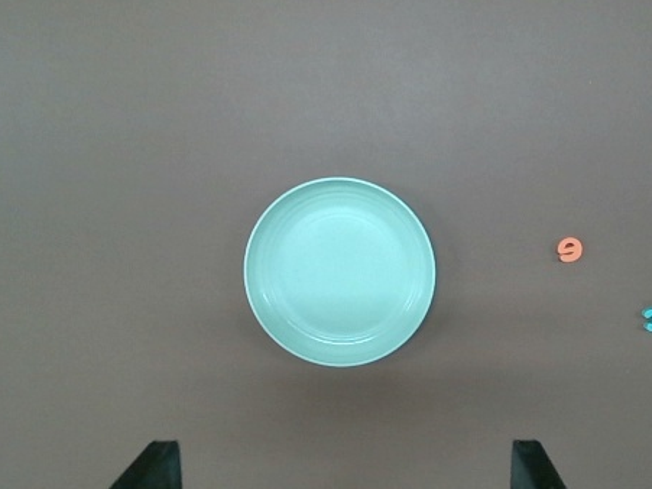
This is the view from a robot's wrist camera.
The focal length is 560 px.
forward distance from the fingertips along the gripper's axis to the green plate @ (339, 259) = 43 centimeters.
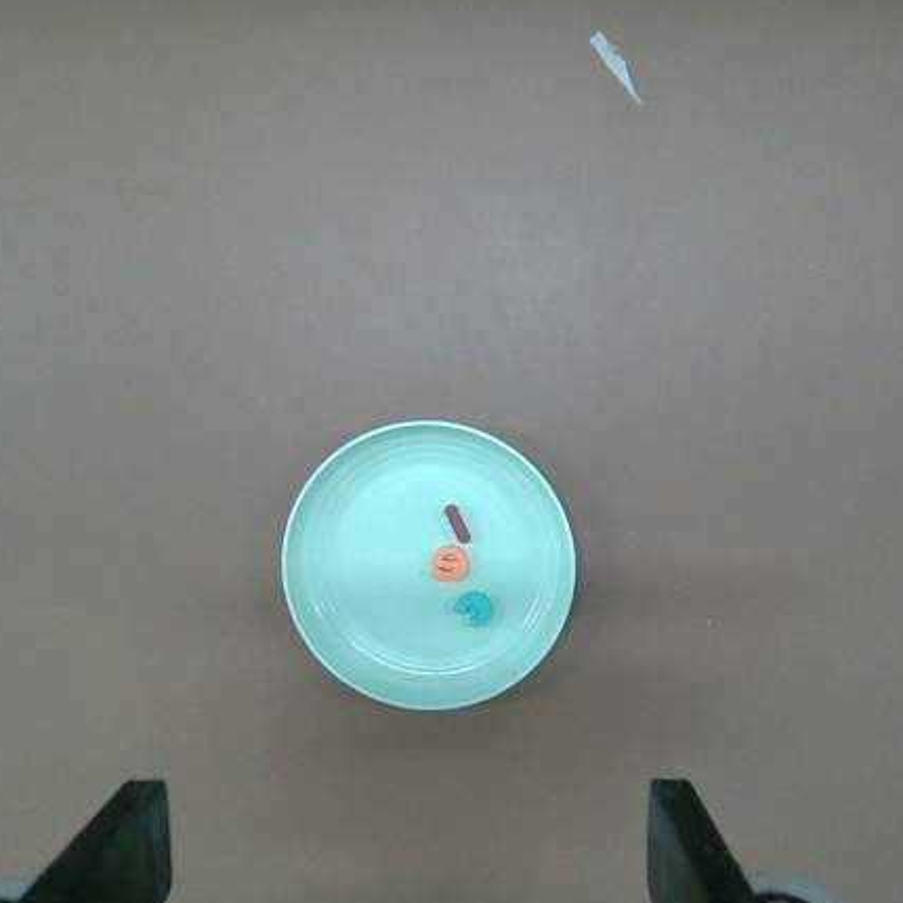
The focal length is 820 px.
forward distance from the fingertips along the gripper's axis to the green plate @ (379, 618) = 40 centimeters.
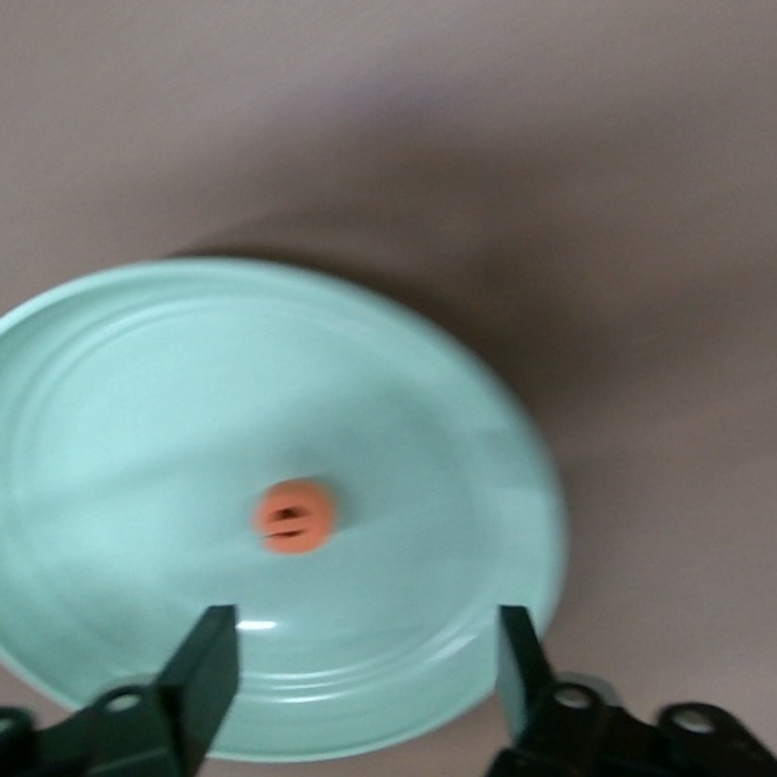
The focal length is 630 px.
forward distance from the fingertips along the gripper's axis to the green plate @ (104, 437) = 4 centimeters.
